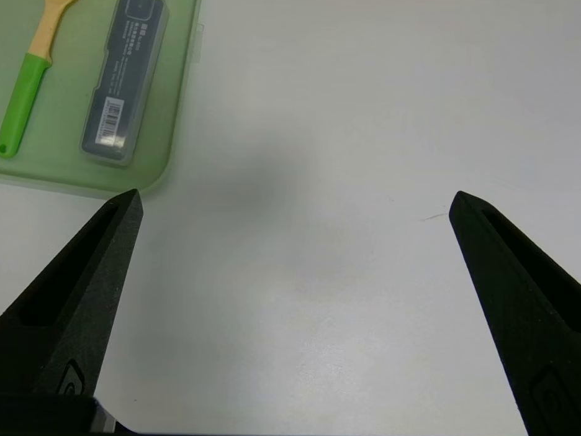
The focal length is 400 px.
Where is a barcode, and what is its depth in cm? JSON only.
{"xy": [114, 104], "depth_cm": 28.4}
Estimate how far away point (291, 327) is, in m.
0.294
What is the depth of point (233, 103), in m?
0.304
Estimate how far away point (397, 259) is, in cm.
29.9
